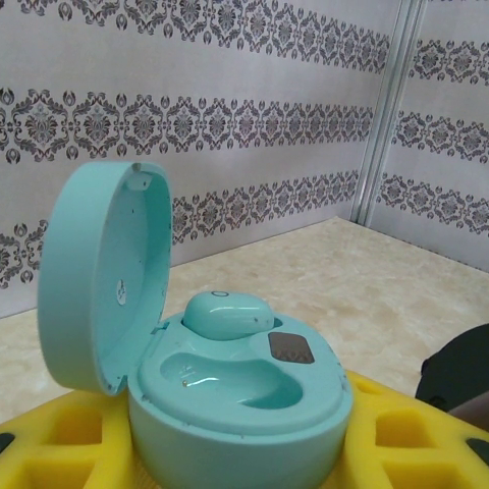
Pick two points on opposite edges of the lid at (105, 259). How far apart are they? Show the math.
Actual size ~ 3.6 cm
Opposite edges: (89, 391), (118, 162)
Size in pixels = sqrt((118 - 89)**2 + (391 - 162)**2) = 231 px
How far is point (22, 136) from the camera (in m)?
0.390
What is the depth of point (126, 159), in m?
0.480
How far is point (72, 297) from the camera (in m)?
0.052
